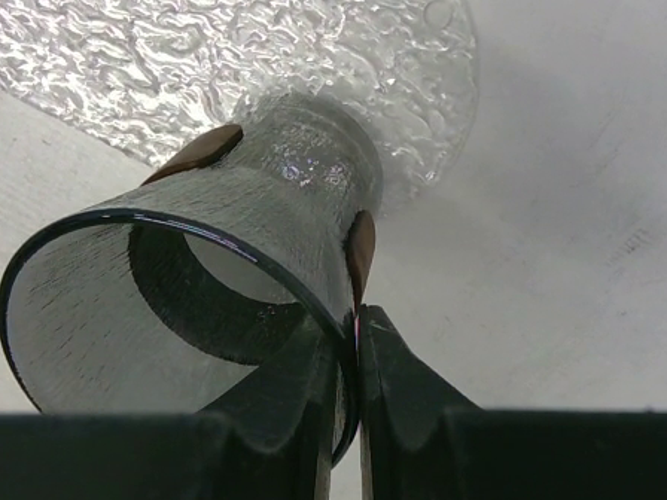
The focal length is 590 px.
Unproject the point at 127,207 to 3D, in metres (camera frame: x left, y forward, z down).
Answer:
(0.038, 0.111, -0.008)

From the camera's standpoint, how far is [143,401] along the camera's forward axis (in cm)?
15.7

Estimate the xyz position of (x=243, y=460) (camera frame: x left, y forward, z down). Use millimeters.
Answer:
(6, 42, 15)

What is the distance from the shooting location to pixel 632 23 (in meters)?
0.20

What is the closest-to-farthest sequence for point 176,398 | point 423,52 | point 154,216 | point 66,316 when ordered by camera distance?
point 154,216 → point 66,316 → point 176,398 → point 423,52

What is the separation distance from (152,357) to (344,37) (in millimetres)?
125

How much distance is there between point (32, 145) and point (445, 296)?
0.581 ft

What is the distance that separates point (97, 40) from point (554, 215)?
18.4 cm

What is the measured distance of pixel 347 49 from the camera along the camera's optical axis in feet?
0.68

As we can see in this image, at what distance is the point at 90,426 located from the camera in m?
0.03

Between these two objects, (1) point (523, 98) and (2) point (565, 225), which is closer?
(1) point (523, 98)

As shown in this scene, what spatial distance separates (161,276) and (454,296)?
4.96 inches

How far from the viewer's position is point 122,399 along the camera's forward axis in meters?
0.15

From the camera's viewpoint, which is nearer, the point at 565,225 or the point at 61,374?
the point at 61,374

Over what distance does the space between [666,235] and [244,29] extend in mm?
182

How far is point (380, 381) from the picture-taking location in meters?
0.09

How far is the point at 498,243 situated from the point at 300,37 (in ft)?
0.36

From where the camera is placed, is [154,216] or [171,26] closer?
[154,216]

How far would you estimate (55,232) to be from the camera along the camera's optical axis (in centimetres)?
11.5

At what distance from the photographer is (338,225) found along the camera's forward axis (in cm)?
15.3

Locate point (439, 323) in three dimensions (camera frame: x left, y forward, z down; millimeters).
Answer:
(-47, 255, 32)

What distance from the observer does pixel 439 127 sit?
21.7 centimetres

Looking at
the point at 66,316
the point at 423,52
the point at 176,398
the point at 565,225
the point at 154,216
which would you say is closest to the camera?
the point at 154,216
